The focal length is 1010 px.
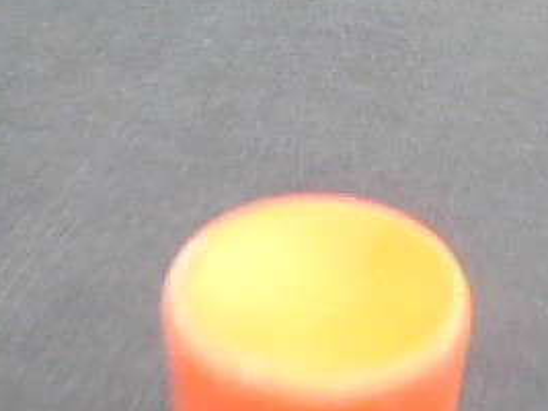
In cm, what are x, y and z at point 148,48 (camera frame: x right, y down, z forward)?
(-4.1, -5.2, 34.8)

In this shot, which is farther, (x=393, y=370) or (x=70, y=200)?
(x=70, y=200)

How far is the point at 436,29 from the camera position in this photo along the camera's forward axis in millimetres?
368

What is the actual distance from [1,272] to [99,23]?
0.131 meters

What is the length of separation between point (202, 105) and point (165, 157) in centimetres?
3.1

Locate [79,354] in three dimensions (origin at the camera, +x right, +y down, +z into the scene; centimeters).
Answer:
(-4.4, 3.4, 23.3)

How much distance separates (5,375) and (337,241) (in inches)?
4.41

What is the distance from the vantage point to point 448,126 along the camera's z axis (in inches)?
12.51

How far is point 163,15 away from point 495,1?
0.411 feet

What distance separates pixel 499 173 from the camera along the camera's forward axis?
11.78 inches

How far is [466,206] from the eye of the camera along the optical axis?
0.936 ft

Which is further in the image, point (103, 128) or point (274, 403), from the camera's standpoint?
point (103, 128)

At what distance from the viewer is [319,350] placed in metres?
0.127

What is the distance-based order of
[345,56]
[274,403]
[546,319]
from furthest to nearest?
1. [345,56]
2. [546,319]
3. [274,403]

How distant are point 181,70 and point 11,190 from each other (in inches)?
3.11

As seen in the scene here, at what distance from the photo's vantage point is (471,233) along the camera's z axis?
0.276m

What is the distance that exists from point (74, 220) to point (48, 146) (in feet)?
0.121

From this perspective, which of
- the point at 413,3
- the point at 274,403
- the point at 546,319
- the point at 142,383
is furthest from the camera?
the point at 413,3

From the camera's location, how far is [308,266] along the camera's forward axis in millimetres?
139

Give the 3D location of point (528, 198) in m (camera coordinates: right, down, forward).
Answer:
(0.073, -0.002, 0.289)

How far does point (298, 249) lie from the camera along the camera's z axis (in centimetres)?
14.2

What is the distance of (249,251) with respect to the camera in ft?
0.464
